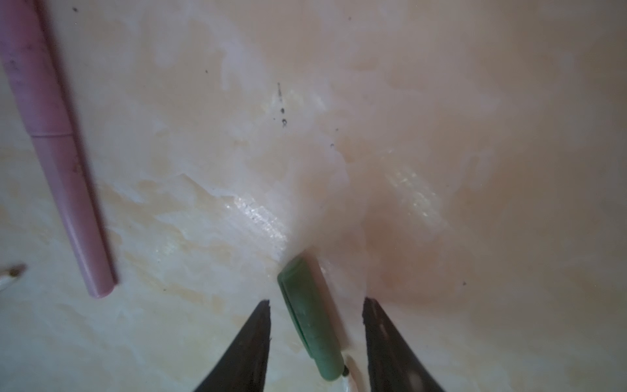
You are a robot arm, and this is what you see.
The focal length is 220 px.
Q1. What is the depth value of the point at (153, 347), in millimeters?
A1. 135 millimeters

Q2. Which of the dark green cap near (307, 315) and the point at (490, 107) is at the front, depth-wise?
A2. the point at (490, 107)

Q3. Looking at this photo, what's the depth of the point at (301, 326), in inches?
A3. 4.0 inches

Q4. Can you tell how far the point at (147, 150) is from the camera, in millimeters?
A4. 98 millimeters

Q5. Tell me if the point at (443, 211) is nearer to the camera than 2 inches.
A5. no

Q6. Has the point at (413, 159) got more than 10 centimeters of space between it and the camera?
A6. no

